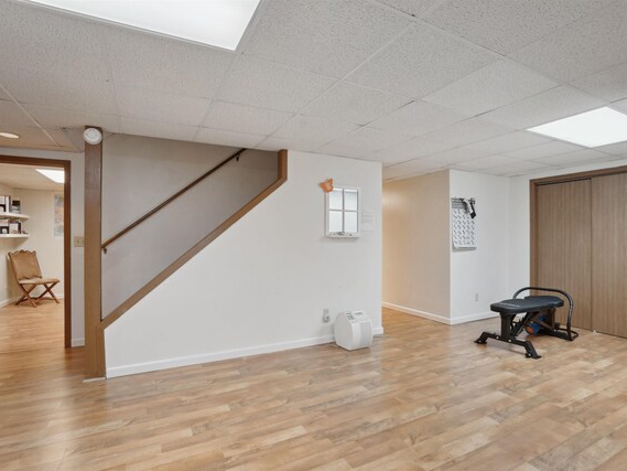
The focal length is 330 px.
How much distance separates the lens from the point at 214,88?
2324 millimetres

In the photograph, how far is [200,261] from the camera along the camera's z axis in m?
3.46

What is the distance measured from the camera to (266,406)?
8.30 ft

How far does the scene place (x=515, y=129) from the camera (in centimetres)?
318

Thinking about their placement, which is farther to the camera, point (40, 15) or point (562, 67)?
point (562, 67)

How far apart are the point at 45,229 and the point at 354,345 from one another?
22.3ft

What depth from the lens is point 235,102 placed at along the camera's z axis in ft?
8.36

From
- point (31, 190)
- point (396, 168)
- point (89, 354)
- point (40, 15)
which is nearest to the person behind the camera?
point (40, 15)

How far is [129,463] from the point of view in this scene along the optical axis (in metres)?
1.87

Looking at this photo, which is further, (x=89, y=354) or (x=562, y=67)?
(x=89, y=354)

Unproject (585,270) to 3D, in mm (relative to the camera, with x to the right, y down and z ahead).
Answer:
(3854, 498, 4752)

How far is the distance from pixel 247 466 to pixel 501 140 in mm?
3691

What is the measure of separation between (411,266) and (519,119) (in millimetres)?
3115

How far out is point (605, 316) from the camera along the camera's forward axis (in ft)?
14.9

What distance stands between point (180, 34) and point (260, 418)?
8.02 ft

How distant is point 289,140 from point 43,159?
9.62 ft

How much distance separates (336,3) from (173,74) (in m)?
1.18

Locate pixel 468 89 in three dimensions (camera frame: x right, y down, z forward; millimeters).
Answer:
(1090, -1022, 2347)

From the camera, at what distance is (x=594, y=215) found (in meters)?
4.65

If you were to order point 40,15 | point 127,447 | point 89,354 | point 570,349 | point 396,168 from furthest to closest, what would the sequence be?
point 396,168 → point 570,349 → point 89,354 → point 127,447 → point 40,15

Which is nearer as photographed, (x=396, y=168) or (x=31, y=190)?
(x=396, y=168)

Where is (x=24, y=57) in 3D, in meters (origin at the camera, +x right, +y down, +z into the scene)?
(-1.65, -1.02, 1.89)

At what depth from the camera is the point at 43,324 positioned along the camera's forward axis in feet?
15.8
